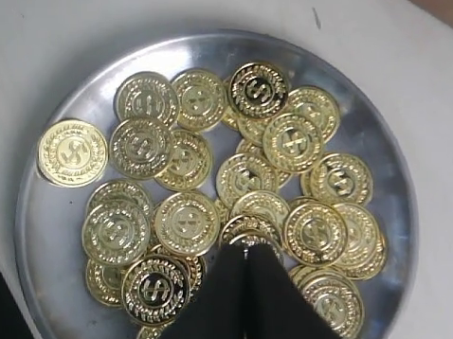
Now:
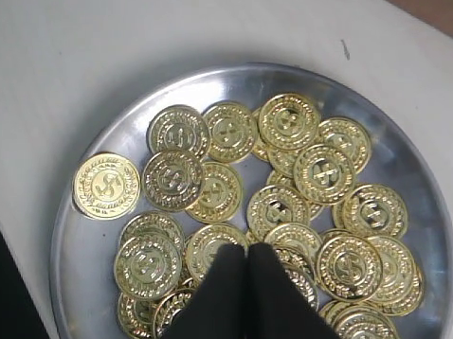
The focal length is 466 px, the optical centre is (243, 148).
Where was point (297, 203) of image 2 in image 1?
[266, 171]
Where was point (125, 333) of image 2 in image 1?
[94, 299]
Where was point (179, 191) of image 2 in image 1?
[148, 159]
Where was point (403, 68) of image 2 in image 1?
[373, 38]
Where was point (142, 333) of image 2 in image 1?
[111, 299]
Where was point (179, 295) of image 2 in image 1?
[148, 261]
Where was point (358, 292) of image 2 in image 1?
[324, 257]
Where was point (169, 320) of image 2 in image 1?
[137, 285]
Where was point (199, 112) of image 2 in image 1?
[168, 79]
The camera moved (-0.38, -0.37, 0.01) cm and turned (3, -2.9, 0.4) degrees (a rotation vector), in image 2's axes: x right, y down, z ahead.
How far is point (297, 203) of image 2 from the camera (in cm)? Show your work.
In image 1: (266, 171)
Lens distortion: small
Corrected for the turn = (266, 171) rotated by (-3, 2.9, -0.4) degrees = (290, 195)
Parallax in y = 195 - 203 = -8 px, too small to triangulate
Depth by eye: about 25.1 cm
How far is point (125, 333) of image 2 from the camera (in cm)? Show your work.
In image 1: (94, 299)
Lens distortion: small
Corrected for the turn = (94, 299) rotated by (-3, 2.9, -0.4) degrees = (118, 325)
Parallax in y = 325 - 333 = -8 px, too small to triangulate
Depth by eye: about 23.2 cm
